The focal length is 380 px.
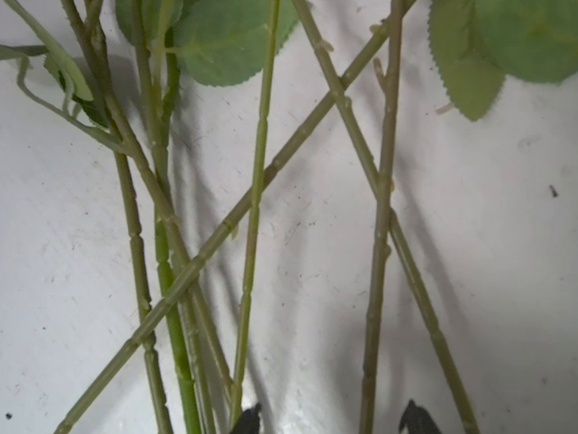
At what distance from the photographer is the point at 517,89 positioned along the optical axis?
0.400 feet

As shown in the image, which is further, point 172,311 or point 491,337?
point 172,311

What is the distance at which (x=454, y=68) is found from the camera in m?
0.125

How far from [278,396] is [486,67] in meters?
0.127

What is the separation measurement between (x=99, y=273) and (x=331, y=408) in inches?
4.08

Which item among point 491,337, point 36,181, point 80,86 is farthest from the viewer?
point 36,181

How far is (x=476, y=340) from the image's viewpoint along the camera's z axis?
0.376 feet

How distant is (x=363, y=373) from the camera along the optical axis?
0.407 ft

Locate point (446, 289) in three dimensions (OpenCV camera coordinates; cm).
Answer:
(5.2, 2.2, 12.0)

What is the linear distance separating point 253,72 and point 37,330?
0.429 ft

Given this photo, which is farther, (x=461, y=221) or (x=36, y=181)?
(x=36, y=181)

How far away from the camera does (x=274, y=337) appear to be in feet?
0.446

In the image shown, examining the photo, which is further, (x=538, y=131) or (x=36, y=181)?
(x=36, y=181)

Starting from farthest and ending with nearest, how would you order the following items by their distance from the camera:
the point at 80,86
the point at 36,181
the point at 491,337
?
the point at 36,181
the point at 80,86
the point at 491,337

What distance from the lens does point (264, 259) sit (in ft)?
0.464

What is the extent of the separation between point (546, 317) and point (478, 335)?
0.021 metres

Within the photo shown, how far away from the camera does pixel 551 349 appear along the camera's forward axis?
107 millimetres

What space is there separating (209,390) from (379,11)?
5.66 inches

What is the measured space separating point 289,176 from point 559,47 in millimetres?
102

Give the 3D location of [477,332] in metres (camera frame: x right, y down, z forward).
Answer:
(0.060, 0.034, 0.115)

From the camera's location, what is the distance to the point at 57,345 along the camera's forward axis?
0.164m

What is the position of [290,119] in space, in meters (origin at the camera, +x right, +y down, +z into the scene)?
(0.001, -0.035, 0.146)

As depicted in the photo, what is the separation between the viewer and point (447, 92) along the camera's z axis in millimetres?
126
